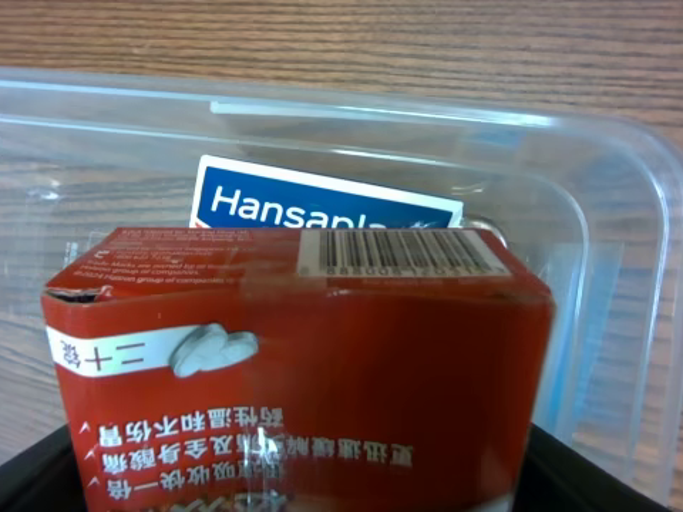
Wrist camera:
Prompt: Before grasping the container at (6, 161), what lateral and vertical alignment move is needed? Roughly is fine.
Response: left by 157 mm / up by 14 mm

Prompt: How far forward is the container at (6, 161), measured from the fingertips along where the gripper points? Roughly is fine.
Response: approximately 173 mm

